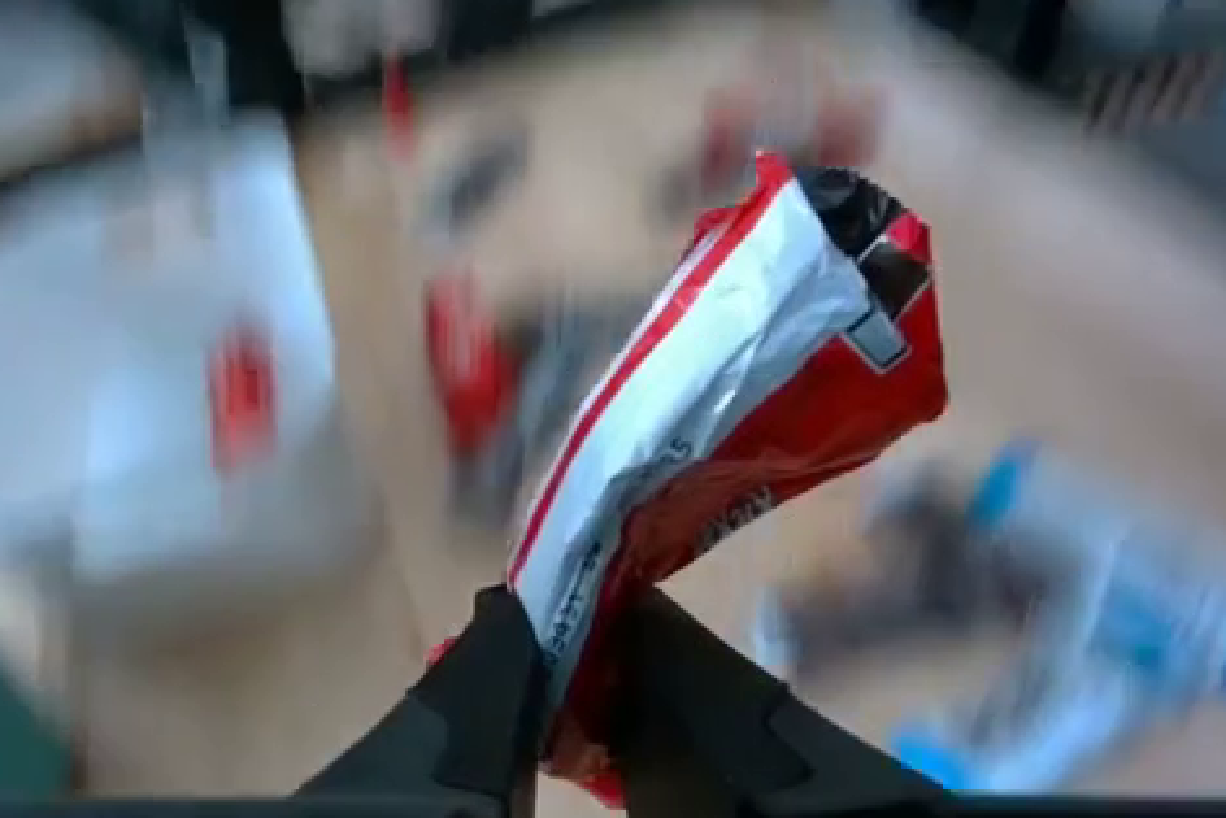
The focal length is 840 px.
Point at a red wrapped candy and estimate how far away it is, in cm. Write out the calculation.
Position in the image: (720, 442)
Endpoints: (544, 651), (907, 211)
Size in pixels = √((907 - 544)² + (651 - 211)²) = 570 px
Physical size ≈ 5.4 cm
Distance = focal length · physical size / size in pixels = 840 · 5.4 / 570 = 8.0 cm
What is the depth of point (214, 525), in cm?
27.3
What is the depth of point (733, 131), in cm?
46.5
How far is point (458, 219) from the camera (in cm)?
45.5
